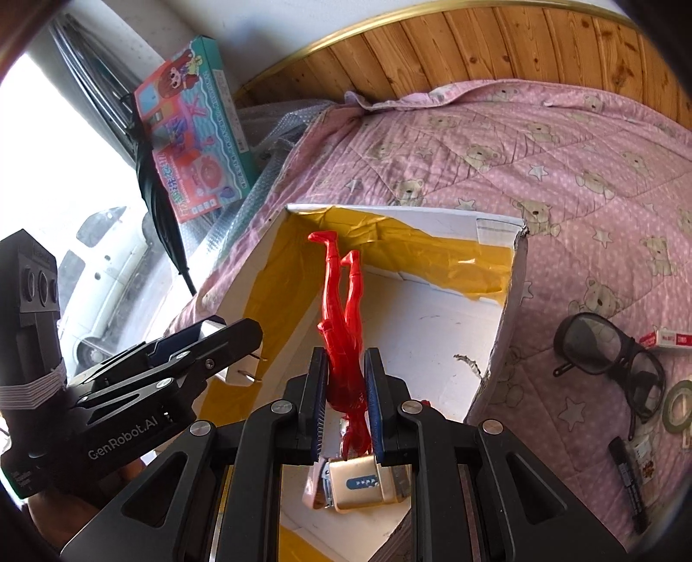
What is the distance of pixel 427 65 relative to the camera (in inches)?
14.76

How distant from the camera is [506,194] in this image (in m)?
0.27

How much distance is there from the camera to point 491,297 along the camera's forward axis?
0.22 meters

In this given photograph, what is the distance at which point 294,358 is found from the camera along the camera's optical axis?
0.31 metres

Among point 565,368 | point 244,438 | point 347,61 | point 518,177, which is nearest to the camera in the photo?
point 244,438

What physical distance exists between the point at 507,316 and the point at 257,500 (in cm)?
12.5

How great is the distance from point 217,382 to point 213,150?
0.56 meters

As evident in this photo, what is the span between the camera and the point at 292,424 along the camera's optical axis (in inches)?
2.93

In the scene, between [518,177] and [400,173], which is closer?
[518,177]

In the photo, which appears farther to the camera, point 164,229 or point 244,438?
point 164,229

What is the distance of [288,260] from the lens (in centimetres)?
28.2

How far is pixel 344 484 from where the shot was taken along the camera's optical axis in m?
0.17

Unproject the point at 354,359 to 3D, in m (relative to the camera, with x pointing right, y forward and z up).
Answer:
(0.005, 0.114, -0.032)

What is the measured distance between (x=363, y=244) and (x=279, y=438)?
209 mm

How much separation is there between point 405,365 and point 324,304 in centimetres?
14.7

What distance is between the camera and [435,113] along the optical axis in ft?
1.34

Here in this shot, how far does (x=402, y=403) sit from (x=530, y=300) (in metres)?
0.20

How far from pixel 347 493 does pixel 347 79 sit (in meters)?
0.73

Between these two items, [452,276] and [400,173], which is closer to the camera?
[452,276]

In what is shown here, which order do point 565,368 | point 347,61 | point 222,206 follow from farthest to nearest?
point 222,206
point 347,61
point 565,368

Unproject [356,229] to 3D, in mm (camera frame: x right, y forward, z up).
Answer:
(12, 235, 51)

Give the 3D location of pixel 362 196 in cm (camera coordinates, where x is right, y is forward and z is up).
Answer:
(3.0, 38.3, 13.6)

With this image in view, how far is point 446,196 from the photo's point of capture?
31.5 cm
